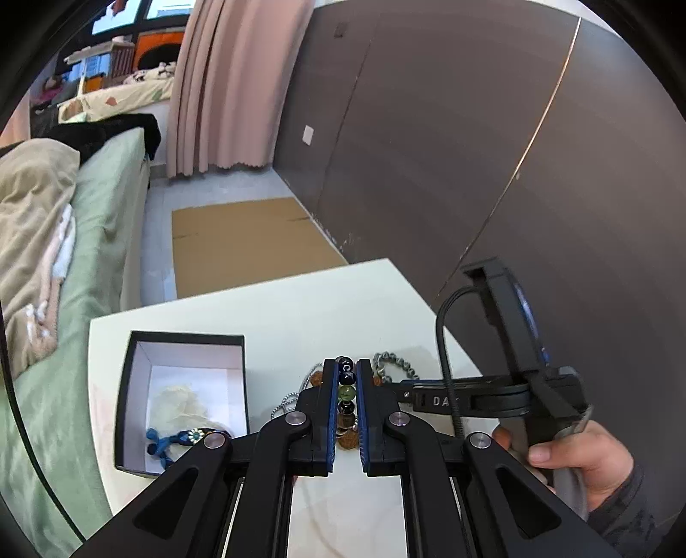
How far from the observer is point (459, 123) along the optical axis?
54.9 cm

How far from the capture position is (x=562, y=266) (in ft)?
1.434

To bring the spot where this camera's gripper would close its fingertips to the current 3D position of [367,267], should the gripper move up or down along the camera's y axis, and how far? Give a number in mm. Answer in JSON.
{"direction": "up", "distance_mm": 82}

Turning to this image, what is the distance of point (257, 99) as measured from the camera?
1.112 meters

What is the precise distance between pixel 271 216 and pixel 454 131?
91.5 centimetres

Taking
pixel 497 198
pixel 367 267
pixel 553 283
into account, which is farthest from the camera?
pixel 497 198

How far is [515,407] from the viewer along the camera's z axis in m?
0.119

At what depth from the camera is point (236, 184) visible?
1350 millimetres

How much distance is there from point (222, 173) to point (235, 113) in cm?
41.3

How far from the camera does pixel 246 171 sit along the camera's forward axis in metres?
1.496

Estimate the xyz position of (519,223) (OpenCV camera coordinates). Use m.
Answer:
(0.410, -0.176, 0.505)

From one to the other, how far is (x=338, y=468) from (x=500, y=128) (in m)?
0.733

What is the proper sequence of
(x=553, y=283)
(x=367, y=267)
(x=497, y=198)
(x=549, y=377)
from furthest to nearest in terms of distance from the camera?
(x=497, y=198)
(x=553, y=283)
(x=367, y=267)
(x=549, y=377)

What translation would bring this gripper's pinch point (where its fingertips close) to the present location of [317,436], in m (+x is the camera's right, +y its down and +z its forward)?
(-0.008, 0.007, -0.058)

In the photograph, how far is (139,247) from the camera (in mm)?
689

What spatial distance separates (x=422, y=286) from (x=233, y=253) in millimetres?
720

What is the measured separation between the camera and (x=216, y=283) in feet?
2.799

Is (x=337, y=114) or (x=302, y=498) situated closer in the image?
(x=302, y=498)

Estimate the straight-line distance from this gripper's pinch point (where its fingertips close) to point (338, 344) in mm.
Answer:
163

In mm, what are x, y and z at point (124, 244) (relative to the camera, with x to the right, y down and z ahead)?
(-542, -132, 472)

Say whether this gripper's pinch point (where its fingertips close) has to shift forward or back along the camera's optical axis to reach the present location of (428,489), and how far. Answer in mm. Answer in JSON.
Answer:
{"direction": "back", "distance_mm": 84}

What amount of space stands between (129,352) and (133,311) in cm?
10.5

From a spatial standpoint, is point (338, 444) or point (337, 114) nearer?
point (338, 444)

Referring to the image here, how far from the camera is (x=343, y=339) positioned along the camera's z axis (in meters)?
0.299

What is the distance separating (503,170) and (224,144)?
4.724 feet

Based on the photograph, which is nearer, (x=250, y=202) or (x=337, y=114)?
(x=337, y=114)

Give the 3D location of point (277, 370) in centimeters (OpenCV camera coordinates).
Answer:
(-6.8, 7.2, 25.1)
